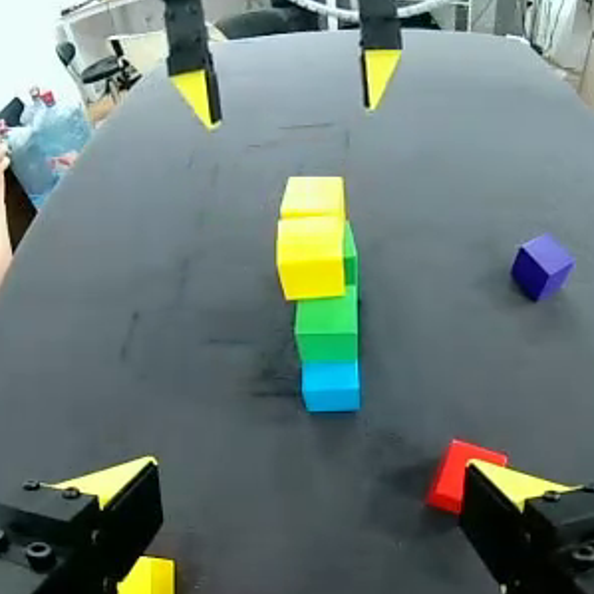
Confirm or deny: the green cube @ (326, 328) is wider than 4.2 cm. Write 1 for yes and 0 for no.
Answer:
0
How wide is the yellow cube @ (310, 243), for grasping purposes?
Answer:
That'd be about 3.0 cm.
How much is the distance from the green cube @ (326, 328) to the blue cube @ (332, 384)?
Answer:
Roughly 3.3 cm.
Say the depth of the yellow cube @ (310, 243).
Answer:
Its depth is about 19.5 cm.
